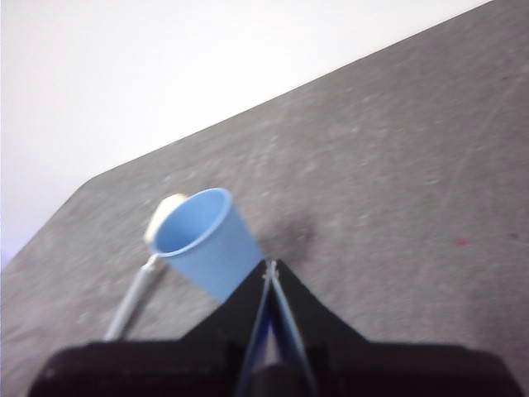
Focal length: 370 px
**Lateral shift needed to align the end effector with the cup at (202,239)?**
That's 0.053 meters left.

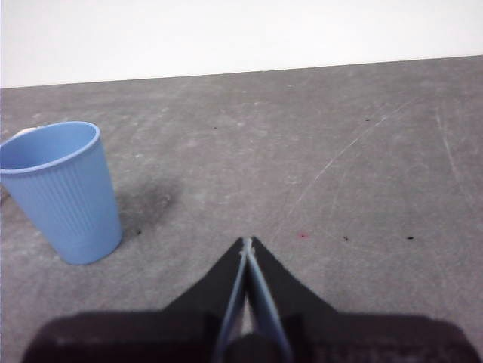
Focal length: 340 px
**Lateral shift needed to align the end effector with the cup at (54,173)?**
That's 0.136 meters left.

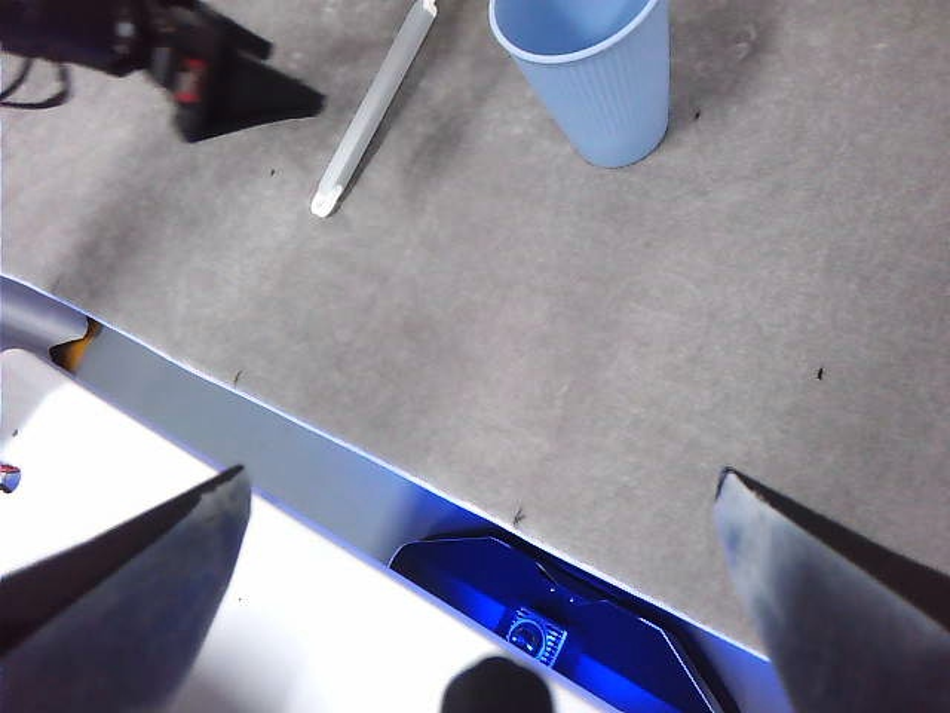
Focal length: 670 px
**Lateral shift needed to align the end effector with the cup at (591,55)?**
That's 0.046 meters right.

